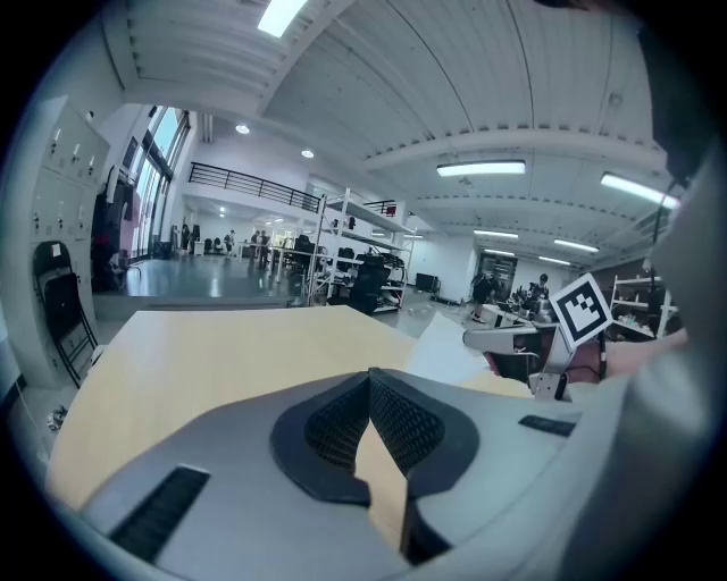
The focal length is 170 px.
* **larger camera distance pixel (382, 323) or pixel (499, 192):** pixel (499, 192)
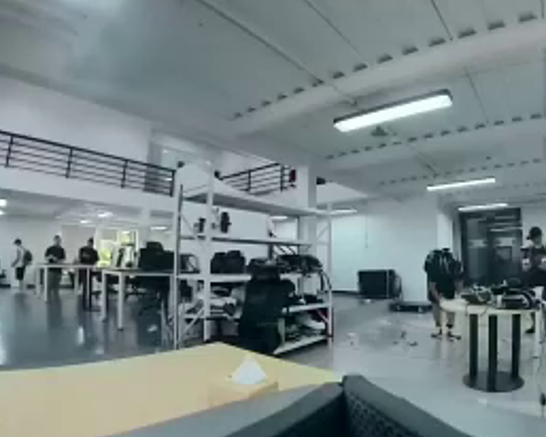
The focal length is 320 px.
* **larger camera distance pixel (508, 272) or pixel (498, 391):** pixel (508, 272)
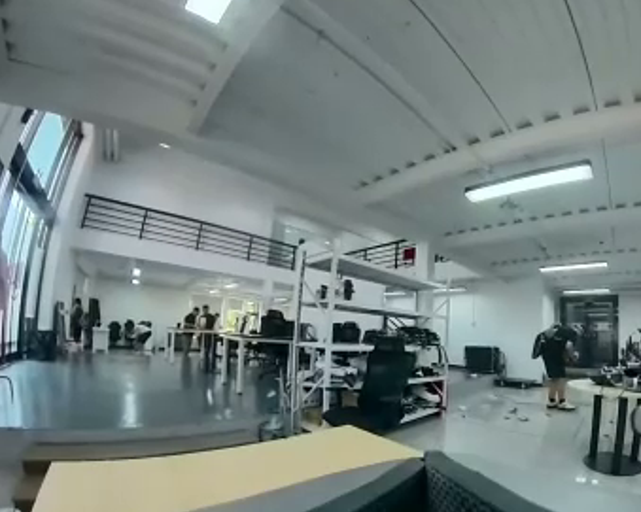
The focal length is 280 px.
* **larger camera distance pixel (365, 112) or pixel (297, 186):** pixel (297, 186)
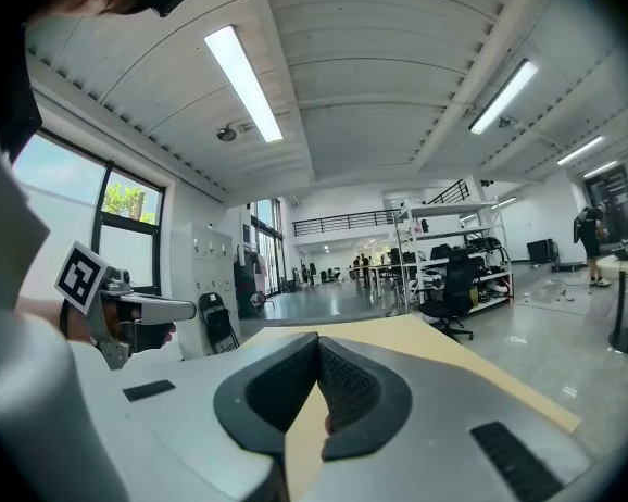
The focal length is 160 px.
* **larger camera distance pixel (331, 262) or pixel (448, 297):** pixel (331, 262)
